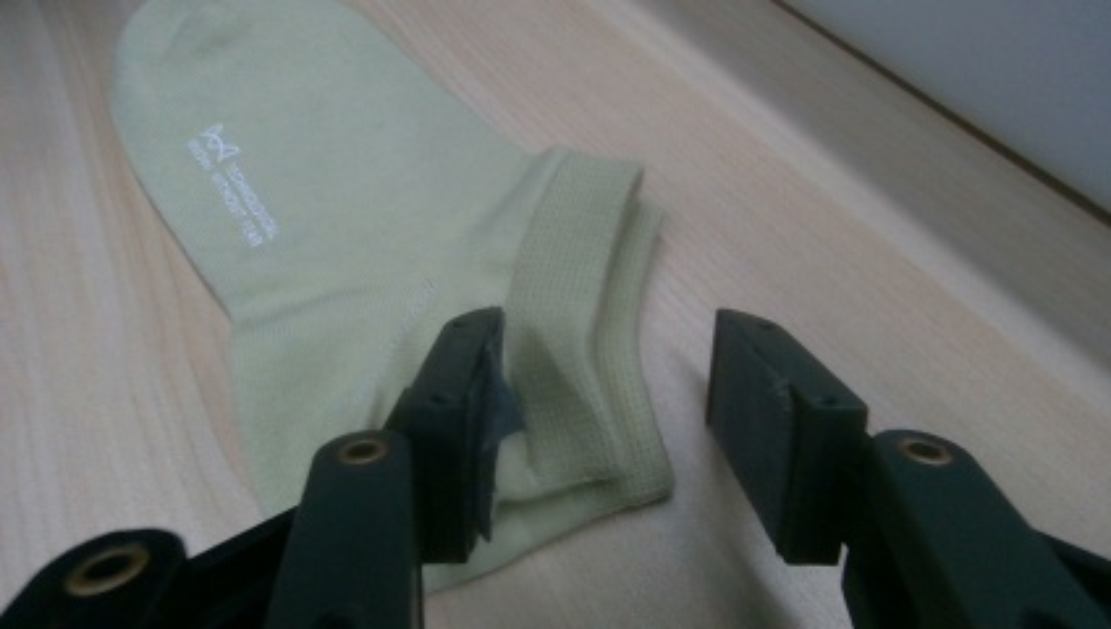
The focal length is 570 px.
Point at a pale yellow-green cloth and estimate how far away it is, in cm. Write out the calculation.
Pixel: (368, 221)
Opposite edges: (232, 318), (631, 165)
Size in pixels = √((631 - 232)² + (318 - 165)²) = 427 px
True size ≈ 9.7 cm
Distance = focal length · true size / size in pixels = 570 · 9.7 / 427 = 12.9 cm
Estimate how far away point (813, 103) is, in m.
0.153
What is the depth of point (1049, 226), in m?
0.129
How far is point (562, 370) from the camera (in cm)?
9.5
